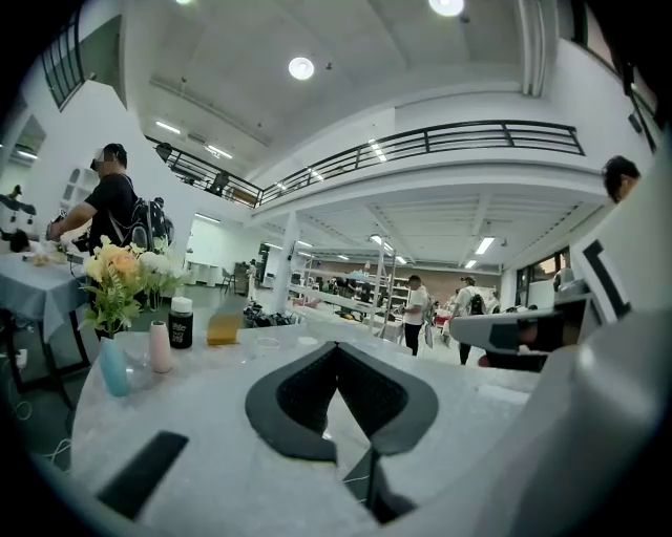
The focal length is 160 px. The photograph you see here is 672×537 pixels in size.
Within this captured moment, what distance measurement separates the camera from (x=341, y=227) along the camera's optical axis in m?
4.586

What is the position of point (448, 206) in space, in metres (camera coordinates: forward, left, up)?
(2.385, -2.000, 1.054)

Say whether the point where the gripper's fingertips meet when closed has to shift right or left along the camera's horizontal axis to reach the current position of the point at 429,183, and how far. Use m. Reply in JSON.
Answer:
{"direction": "right", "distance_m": 1.174}

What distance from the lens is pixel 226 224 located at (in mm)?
4531

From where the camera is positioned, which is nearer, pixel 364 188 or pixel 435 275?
pixel 364 188

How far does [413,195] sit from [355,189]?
2.992 ft

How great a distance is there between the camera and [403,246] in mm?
4960

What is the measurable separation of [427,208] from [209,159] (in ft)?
26.073

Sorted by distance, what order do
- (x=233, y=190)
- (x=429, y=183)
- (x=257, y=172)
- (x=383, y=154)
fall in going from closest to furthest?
1. (x=429, y=183)
2. (x=383, y=154)
3. (x=233, y=190)
4. (x=257, y=172)

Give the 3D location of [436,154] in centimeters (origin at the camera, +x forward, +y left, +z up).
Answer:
(159.8, -128.5, 142.7)

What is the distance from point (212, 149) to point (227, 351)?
7647mm

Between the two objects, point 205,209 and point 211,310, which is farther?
point 205,209

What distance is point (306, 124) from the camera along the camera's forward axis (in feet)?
12.611

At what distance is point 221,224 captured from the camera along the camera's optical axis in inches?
173.26

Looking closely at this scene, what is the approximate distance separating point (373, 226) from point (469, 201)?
2.296m

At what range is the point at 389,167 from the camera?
2.002 metres

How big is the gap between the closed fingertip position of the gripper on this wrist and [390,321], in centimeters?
288.2

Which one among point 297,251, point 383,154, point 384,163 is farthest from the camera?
point 297,251

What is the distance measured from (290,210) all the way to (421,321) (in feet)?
11.448

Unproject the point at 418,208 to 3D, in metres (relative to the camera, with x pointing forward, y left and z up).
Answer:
(2.758, -1.574, 1.098)

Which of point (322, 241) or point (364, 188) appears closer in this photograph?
point (364, 188)

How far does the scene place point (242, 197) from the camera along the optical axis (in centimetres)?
455.5

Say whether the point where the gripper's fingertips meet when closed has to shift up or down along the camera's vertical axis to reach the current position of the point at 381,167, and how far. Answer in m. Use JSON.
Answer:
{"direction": "up", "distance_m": 1.498}

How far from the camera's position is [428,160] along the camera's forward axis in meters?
1.657

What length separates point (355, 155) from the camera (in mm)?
2791

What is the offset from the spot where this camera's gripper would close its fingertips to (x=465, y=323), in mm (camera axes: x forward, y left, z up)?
(-5, -98, 5)

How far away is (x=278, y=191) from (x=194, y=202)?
2.373 meters
